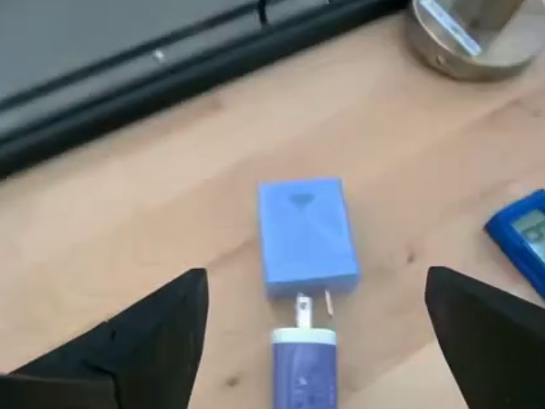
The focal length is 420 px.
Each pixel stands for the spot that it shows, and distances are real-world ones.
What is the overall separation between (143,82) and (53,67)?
1.634 meters

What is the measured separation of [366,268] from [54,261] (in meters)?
0.174

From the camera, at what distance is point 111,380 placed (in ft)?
0.190

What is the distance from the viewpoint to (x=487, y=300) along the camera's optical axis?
0.082m

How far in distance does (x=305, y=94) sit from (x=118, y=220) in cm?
14.9

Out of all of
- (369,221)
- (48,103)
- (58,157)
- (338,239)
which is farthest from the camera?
(48,103)

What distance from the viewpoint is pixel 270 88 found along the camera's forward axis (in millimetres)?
294

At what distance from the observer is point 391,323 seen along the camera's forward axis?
0.688 feet

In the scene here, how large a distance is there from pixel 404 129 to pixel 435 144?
0.072ft

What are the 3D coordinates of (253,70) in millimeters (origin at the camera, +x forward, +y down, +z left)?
(301, -97, 13)

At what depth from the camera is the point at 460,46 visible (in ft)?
0.901

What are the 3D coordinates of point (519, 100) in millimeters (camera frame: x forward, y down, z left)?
(279, -70, -168)

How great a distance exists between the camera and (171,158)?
10.52 inches

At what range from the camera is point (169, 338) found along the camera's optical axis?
3.07 inches

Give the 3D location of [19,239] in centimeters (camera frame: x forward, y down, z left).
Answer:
(24.3, 2.1, 14.7)

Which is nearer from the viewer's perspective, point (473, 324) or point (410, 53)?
point (473, 324)

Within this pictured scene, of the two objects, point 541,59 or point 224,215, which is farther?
point 541,59

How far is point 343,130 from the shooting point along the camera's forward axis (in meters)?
0.273

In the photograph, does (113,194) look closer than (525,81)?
Yes

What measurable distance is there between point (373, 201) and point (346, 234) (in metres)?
0.048

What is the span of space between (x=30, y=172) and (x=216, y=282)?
14.5 cm

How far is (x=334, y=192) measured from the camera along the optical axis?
21.9 cm

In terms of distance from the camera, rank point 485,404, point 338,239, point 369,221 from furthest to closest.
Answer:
point 369,221
point 338,239
point 485,404
